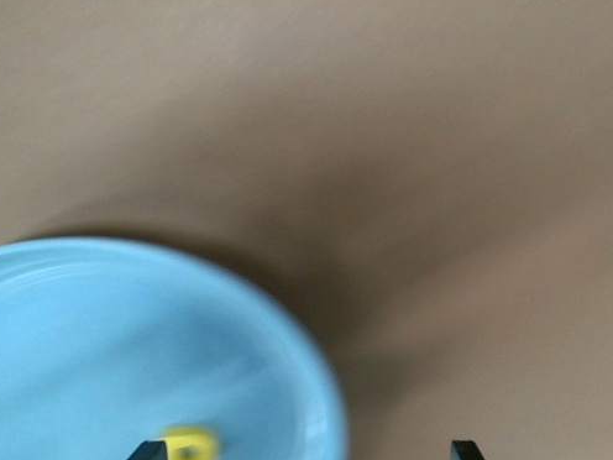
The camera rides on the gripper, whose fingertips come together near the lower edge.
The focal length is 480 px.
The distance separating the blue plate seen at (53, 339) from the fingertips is 11.8 cm.
